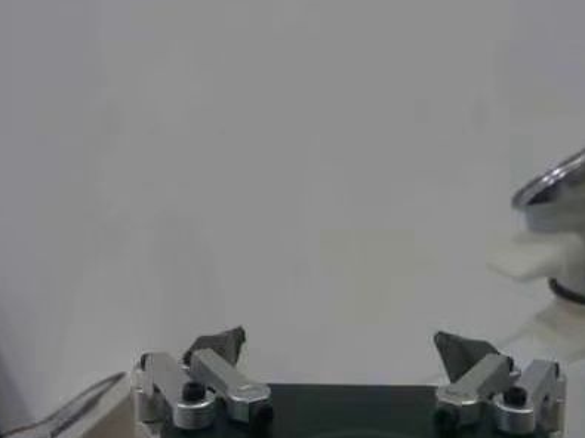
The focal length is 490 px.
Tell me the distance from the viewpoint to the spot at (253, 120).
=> 70.1 cm
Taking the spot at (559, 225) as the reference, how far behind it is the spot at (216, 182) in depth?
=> 41.8 cm
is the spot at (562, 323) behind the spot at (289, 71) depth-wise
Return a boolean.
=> False
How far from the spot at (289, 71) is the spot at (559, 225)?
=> 48.1 cm
